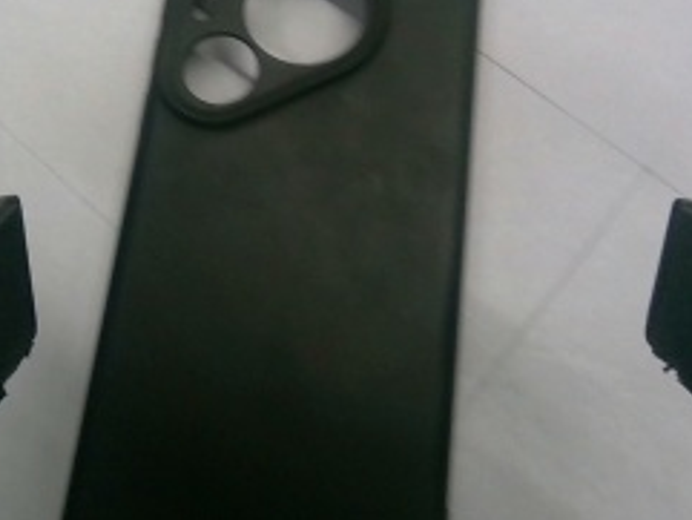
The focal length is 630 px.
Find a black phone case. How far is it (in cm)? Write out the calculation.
Pixel: (265, 423)
Edges: (127, 208), (462, 232)
Size in pixels = √((462 − 127)² + (232 − 208)²) = 336 px
Actual size ≈ 7.6 cm
Depth = focal length × actual size / size in pixels = 630 × 7.6 / 336 = 14.2 cm
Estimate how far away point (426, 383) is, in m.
0.132
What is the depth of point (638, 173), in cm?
14.8
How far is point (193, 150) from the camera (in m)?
0.145
